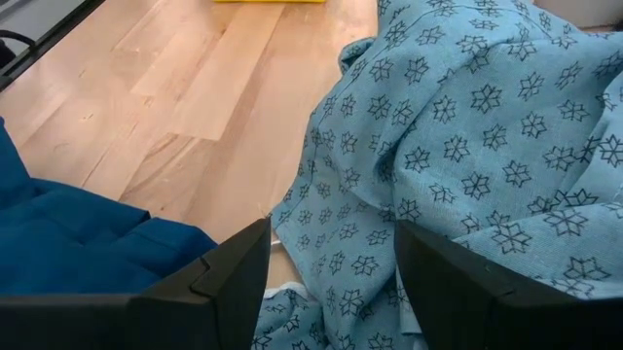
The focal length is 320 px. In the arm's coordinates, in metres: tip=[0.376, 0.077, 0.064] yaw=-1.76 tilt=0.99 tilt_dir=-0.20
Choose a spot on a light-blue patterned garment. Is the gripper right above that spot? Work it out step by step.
Light-blue patterned garment: pixel (467, 137)
Spot straight below the gripper: (334, 259)
Gap right in the image ≈ 0.043 m
Gap up in the image ≈ 0.025 m
Image right, in the arm's axes = (cos(yaw), sin(yaw)) = (cos(-1.76), sin(-1.76)) = (-0.188, -0.982)
Image up, in the arm's axes = (-sin(yaw), cos(yaw)) = (0.982, -0.188)
Move = gap right · image right + gap up · image up = 0.043 · (-0.188, -0.982) + 0.025 · (0.982, -0.188) = (0.016, -0.047) m
New position = tip + move = (0.376, 0.077) + (0.016, -0.047) = (0.392, 0.030) m
Distance to move = √(0.016² + (-0.047)²) = 0.050 m
Lined up (within 0.02 m)? 0.050 ≥ 0.02, so no
